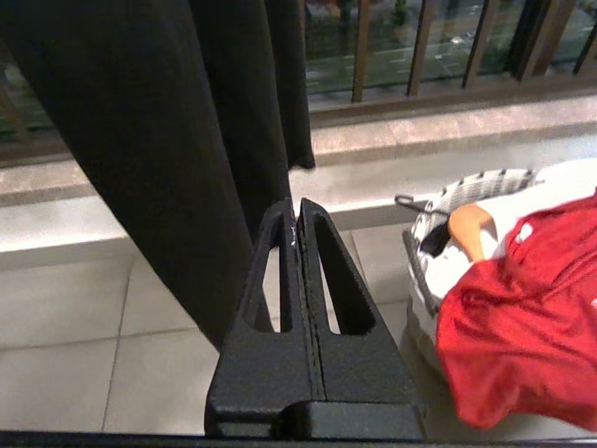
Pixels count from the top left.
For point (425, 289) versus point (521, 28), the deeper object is point (521, 28).
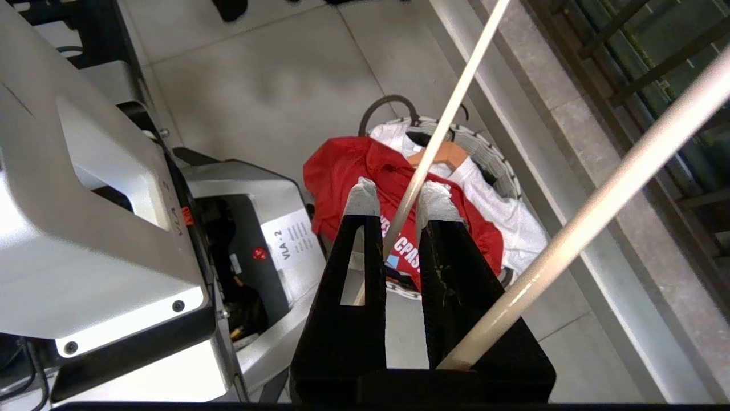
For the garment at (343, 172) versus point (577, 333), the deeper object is point (577, 333).
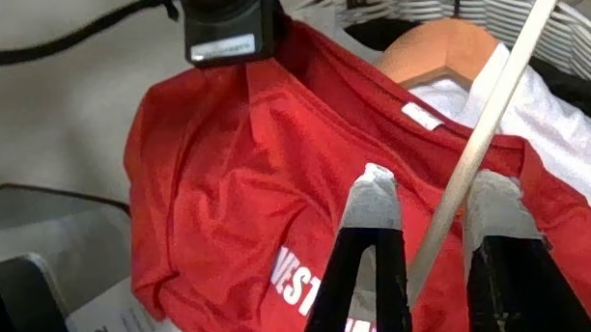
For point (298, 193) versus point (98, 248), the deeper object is point (98, 248).
